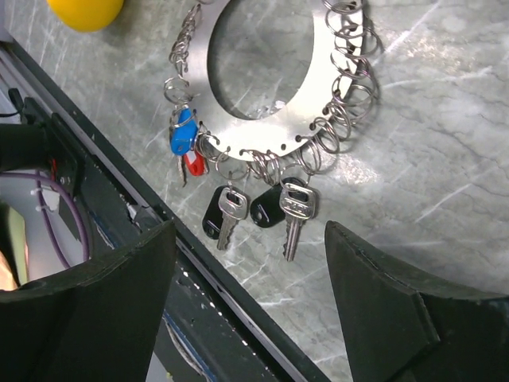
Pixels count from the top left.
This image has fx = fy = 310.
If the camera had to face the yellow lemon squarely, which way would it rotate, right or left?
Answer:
left
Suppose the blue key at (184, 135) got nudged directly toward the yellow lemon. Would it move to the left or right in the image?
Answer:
left
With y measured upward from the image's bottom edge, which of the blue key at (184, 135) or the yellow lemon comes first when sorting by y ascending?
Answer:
the blue key
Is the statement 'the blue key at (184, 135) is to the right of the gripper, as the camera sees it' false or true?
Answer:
false
